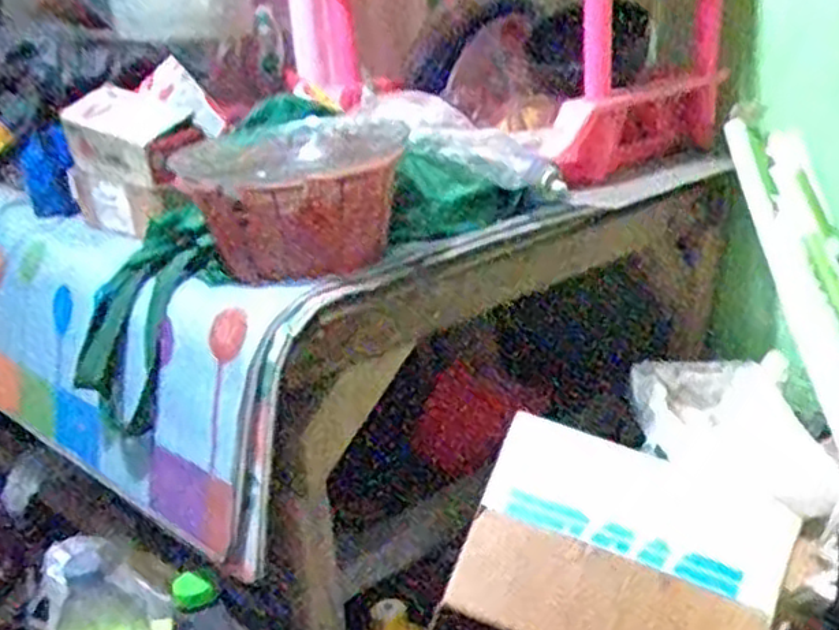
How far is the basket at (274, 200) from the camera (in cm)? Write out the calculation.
Opposite edges: (171, 171), (410, 132)
Real size ~ 22.2 cm
Size in the image = sqrt((410 - 171)**2 + (171 - 132)**2) = 242 px
Focal length ~ 900 px
Distance from the camera = focal length * real size / size in the image = 900 * 22.2 / 242 = 82.6 cm
